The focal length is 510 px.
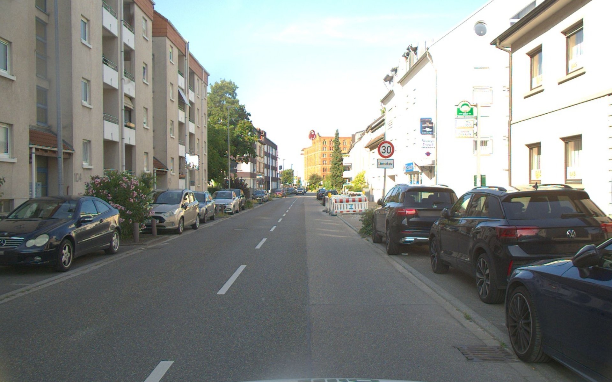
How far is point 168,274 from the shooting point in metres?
9.51

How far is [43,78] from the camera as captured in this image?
22240 millimetres

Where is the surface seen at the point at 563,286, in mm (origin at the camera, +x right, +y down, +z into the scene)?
(2025, 759, 4136)

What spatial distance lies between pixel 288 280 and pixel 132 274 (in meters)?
3.13

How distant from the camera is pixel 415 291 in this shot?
7.86 meters

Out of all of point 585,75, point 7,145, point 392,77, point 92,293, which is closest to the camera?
point 92,293

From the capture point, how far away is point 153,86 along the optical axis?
38.5m

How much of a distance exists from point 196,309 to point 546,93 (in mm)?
14901

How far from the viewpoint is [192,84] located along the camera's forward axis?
159 ft

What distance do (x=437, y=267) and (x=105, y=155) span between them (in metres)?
23.7

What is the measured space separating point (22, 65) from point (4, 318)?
49.8 ft

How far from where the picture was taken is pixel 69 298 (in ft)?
24.8

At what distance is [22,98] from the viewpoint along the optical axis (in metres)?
18.6

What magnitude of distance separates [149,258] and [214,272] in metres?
2.98

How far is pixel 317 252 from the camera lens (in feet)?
41.0

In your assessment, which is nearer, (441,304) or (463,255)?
(441,304)

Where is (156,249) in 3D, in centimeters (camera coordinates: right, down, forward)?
(-412, 157, 1373)

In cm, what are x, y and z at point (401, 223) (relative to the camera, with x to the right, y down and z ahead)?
(207, 78, 1179)

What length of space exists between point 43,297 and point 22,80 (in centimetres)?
1397

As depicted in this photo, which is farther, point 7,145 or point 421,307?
point 7,145

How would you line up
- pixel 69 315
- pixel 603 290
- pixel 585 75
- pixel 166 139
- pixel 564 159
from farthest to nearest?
1. pixel 166 139
2. pixel 564 159
3. pixel 585 75
4. pixel 69 315
5. pixel 603 290

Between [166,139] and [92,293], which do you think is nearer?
[92,293]

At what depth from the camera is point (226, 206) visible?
1288 inches
